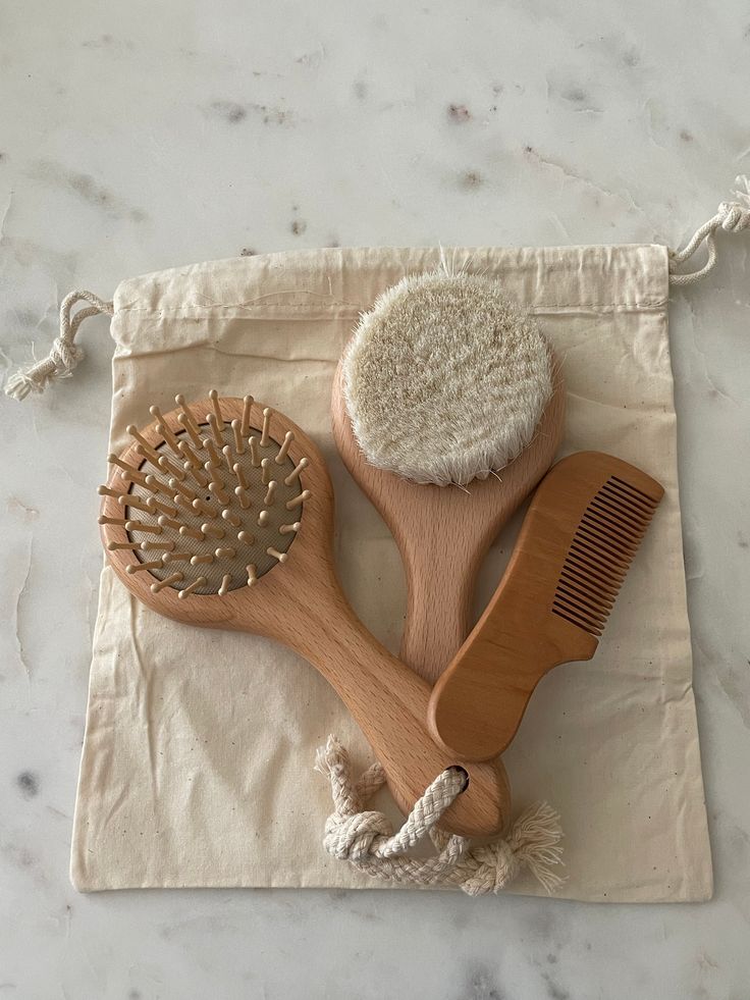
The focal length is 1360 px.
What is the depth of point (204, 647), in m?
0.387
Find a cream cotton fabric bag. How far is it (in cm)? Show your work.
Position in the image: (270, 709)
Edge pixels: (245, 883), (560, 251)
Apparent size = √((560 - 245)² + (883 - 251)²) = 706 px
True size ≈ 20.0 cm
Distance = focal length × true size / apparent size = 1360 × 20.0 / 706 = 38.5 cm
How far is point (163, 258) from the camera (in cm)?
42.1
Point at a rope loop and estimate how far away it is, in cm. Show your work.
Position in the image: (421, 824)
Edge pixels: (333, 805), (561, 879)
Apparent size = √((561 - 333)² + (879 - 805)²) = 240 px
True size ≈ 6.5 cm
Distance = focal length × true size / apparent size = 1360 × 6.5 / 240 = 36.8 cm
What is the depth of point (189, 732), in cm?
38.3
